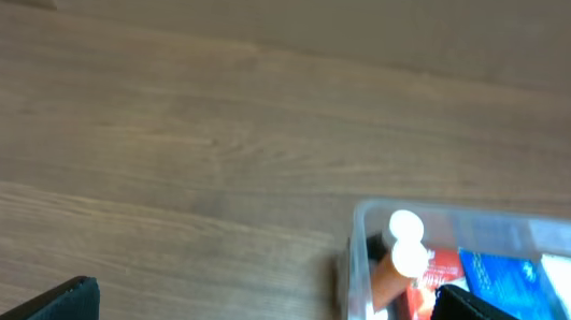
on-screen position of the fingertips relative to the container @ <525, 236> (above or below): Below.
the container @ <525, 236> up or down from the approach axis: Down.
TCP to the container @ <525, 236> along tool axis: 21.9 centimeters.
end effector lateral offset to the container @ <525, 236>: Right by 26.6 centimeters.
